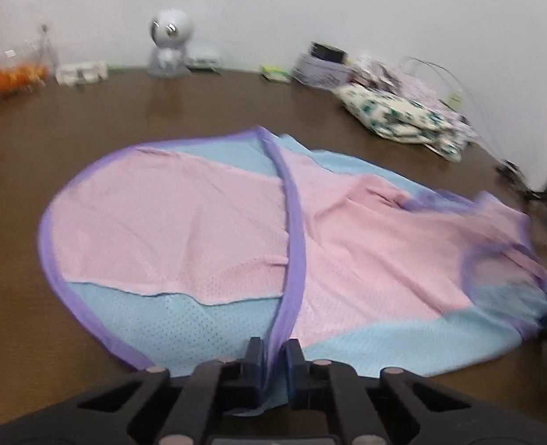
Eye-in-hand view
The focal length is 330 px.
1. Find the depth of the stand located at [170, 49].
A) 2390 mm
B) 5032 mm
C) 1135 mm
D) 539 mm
D)
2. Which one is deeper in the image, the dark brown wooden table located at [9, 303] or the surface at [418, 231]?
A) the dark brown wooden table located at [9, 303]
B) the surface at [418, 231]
B)
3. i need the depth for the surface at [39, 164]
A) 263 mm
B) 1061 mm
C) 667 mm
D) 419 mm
A)
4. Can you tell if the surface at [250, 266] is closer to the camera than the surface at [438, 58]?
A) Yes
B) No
A)
